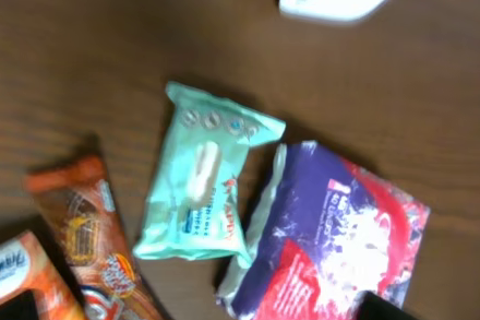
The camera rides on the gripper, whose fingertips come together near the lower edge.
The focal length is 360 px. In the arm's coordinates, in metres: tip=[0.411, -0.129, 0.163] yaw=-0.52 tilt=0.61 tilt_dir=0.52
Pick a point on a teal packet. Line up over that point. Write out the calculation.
Teal packet: pixel (192, 230)
Going straight down, the gripper lands at: (121, 248)
Offset right in the image ≈ 0.042 m
Offset up in the image ≈ 0.011 m
Image right, in the arm's axes = (cos(yaw), sin(yaw)) = (cos(-0.52), sin(-0.52)) = (0.868, -0.497)
Image up, in the arm's axes = (-sin(yaw), cos(yaw)) = (0.497, 0.868)
Move = offset right × image right + offset up × image up = 0.042 × (0.868, -0.497) + 0.011 × (0.497, 0.868) = (0.042, -0.011) m
Goal = tip + move = (0.411, -0.129) + (0.042, -0.011) = (0.453, -0.140) m
Length of the move = √(0.042² + (-0.011)²) = 0.043 m
Lined up already (within 0.02 m)? 0.043 ≥ 0.02, so no
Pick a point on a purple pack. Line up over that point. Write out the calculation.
Purple pack: pixel (333, 234)
Going straight down, the gripper lands at: (121, 248)
Offset right in the image ≈ 0.131 m
Offset up in the image ≈ 0.011 m
Image right, in the arm's axes = (cos(yaw), sin(yaw)) = (cos(-0.52), sin(-0.52)) = (0.868, -0.497)
Image up, in the arm's axes = (-sin(yaw), cos(yaw)) = (0.497, 0.868)
Move = offset right × image right + offset up × image up = 0.131 × (0.868, -0.497) + 0.011 × (0.497, 0.868) = (0.119, -0.056) m
Goal = tip + move = (0.411, -0.129) + (0.119, -0.056) = (0.530, -0.185) m
Length of the move = √(0.119² + (-0.056)²) = 0.132 m
Lined up already (within 0.02 m)? 0.132 ≥ 0.02, so no
